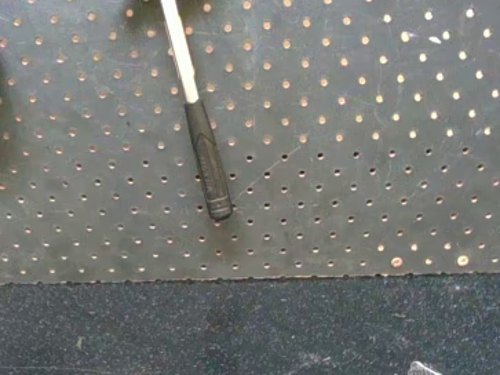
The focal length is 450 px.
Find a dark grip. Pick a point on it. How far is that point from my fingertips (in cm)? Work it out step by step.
Where the fingertips would meet: pixel (197, 372), depth ≈ 9.9 cm
Dark grip: pixel (212, 173), depth ≈ 33.0 cm
Forward = object depth − fingertip depth = 33.0 − 9.9 = 23.1 cm
Right of the fingertips ≈ 1.2 cm
Down from the fingertips ≈ -7.4 cm
Straight-line distance = √(forward² + right² + down²) = √(23.1² + 1.2² + (-7.4)²) = 24.3 cm
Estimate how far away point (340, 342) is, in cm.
30.6
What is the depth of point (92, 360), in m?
0.310
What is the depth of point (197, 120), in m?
0.314
